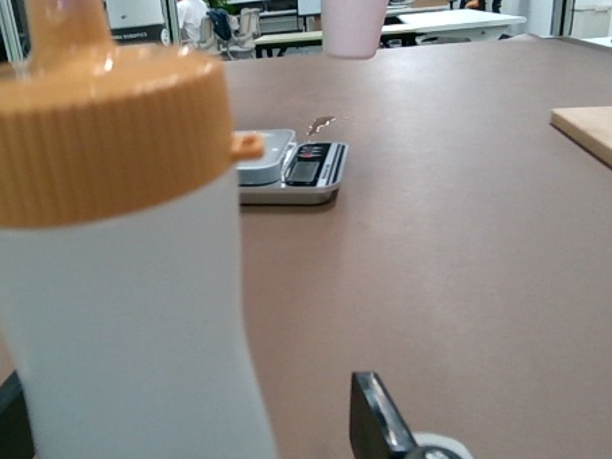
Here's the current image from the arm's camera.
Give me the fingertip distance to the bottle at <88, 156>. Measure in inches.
4
